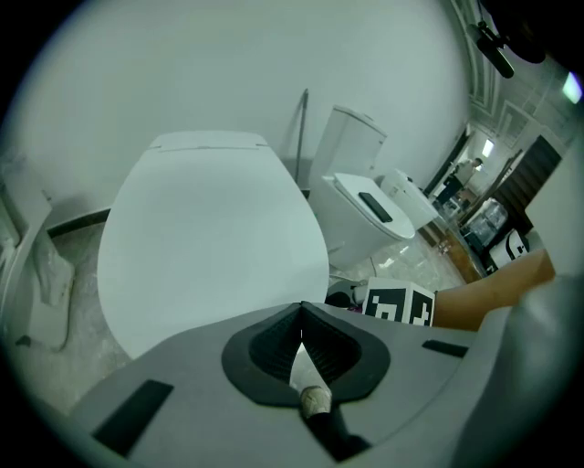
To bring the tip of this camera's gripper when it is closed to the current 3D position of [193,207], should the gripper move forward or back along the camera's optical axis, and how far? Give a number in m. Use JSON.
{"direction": "forward", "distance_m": 0.103}

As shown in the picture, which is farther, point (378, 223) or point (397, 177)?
point (397, 177)

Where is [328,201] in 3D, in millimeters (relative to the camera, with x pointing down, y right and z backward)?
(-168, 155, -676)

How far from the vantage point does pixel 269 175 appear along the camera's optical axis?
1.079ft

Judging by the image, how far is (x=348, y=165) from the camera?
685mm

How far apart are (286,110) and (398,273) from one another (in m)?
1.449

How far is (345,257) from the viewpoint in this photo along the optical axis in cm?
69.9

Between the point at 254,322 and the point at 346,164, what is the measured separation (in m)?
0.793

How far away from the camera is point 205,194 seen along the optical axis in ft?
0.776

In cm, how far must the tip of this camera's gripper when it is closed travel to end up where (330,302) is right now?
16.0

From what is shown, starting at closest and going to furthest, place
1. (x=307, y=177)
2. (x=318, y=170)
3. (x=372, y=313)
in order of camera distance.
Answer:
1. (x=372, y=313)
2. (x=318, y=170)
3. (x=307, y=177)

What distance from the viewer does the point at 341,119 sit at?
0.481 meters

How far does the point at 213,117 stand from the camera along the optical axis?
51.0 centimetres

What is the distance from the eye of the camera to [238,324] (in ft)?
0.233

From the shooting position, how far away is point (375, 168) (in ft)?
4.053

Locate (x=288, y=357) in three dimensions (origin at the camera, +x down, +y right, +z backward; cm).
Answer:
(9.2, -0.7, -8.4)

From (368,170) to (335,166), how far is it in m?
0.297

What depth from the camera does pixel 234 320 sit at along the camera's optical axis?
7.7 cm

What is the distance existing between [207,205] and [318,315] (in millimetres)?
253

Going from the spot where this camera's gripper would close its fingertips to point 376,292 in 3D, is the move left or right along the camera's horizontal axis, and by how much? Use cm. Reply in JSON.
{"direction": "right", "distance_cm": 8.5}

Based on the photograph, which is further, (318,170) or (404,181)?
(404,181)

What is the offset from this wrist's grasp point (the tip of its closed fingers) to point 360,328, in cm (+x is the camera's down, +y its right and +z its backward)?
(-0.1, 2.7, 4.5)

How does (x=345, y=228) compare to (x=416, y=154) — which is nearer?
(x=345, y=228)

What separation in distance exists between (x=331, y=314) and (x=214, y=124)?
0.899 metres

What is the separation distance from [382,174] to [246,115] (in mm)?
1441

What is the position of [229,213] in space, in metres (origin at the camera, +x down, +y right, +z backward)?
(-0.038, -0.122, -0.230)

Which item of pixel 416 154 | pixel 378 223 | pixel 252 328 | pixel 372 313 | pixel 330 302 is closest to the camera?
pixel 252 328
